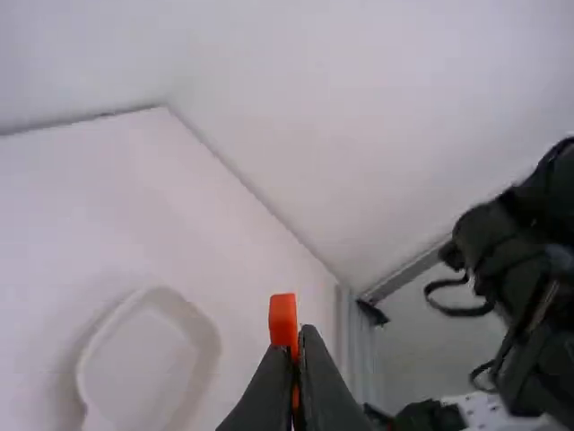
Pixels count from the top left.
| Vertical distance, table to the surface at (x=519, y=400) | 34.0 cm |
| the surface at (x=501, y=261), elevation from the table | 37.9 cm |
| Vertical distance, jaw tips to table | 32.6 cm |
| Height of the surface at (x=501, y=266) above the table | 37.8 cm |
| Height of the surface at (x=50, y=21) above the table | 17.6 cm |
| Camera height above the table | 37.9 cm |
